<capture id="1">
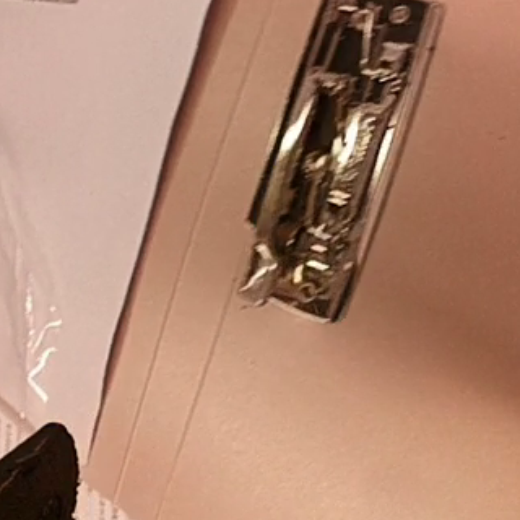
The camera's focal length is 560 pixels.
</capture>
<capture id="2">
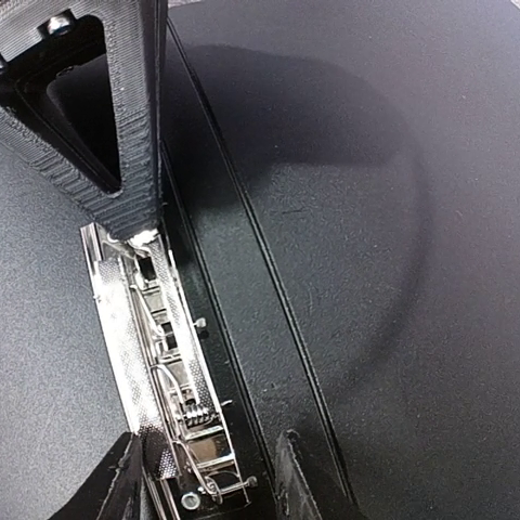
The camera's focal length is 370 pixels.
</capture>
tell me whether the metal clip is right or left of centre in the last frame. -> Left
